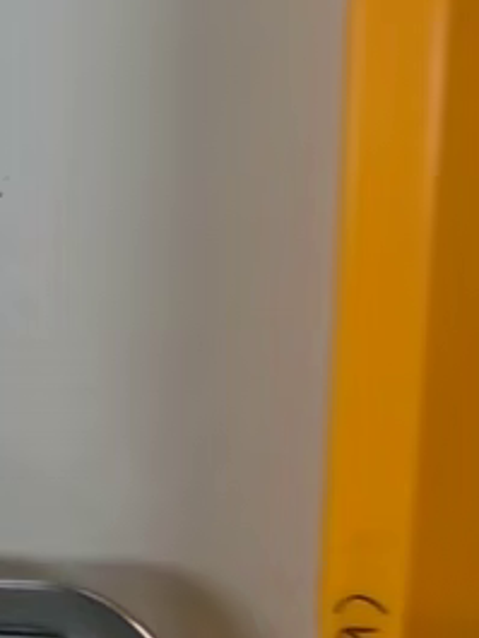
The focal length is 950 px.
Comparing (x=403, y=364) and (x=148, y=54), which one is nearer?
(x=403, y=364)

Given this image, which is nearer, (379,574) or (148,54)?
(379,574)

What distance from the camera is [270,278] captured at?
0.240m

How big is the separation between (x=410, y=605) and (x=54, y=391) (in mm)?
109

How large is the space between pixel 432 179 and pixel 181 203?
84 mm

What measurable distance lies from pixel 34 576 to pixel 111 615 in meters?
0.041

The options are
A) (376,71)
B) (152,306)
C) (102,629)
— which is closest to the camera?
(376,71)

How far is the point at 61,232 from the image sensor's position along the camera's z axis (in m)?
0.241

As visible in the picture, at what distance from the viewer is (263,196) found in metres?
0.238

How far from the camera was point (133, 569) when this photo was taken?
248 millimetres

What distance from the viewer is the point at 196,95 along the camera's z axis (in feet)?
0.777

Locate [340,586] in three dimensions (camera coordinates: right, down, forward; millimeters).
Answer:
(19, 51, 176)

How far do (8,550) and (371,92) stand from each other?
15.4cm

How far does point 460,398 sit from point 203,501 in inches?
2.77

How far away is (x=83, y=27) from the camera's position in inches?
9.32

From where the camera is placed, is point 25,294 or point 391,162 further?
point 25,294

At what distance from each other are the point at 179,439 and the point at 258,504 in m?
0.027

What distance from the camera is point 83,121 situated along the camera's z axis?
0.783ft

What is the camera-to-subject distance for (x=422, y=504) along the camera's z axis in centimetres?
24.2

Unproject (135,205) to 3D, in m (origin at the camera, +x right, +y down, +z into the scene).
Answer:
(-0.025, -0.027, 0.240)

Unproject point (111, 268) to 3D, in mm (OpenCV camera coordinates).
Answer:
(-32, -12, 241)

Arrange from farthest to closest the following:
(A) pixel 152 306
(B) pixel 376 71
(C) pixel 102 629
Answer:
(A) pixel 152 306, (C) pixel 102 629, (B) pixel 376 71

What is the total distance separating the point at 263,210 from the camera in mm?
239
